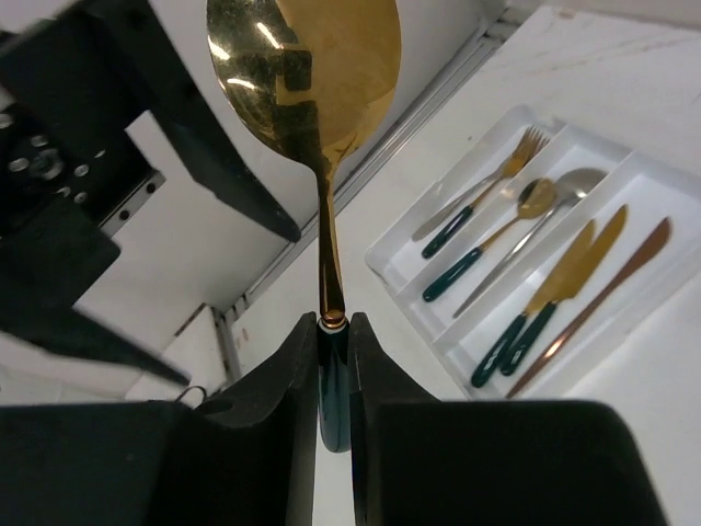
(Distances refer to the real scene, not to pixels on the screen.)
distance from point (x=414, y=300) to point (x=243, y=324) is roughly 345 mm
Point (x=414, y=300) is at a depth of 506 mm.
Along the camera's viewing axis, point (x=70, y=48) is 164 mm out.
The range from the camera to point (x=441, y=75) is 735 mm.
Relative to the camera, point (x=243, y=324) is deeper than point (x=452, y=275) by 245 mm.
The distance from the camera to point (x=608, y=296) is 377 mm.
